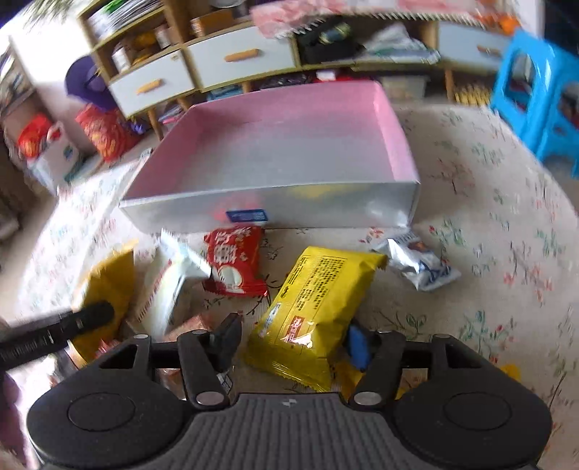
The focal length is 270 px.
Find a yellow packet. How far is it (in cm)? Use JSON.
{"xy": [302, 328], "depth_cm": 13.8}
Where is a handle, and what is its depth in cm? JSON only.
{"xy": [252, 52], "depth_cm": 73.1}
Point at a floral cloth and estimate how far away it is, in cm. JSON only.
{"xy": [493, 213], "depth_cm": 18.3}
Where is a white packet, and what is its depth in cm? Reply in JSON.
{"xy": [176, 263], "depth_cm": 18.3}
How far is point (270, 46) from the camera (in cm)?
71.8
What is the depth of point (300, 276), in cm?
16.1
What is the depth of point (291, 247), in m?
0.20
